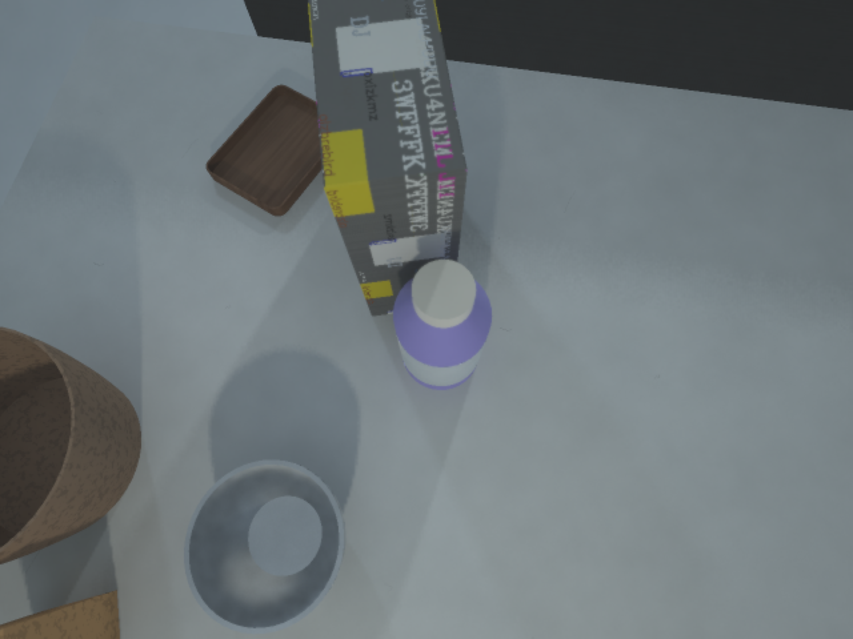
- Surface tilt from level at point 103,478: 82 degrees
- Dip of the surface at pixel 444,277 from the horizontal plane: 0 degrees
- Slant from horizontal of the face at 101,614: 90 degrees
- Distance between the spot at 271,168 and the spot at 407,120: 0.22 m
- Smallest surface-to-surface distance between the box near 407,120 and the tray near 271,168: 0.02 m
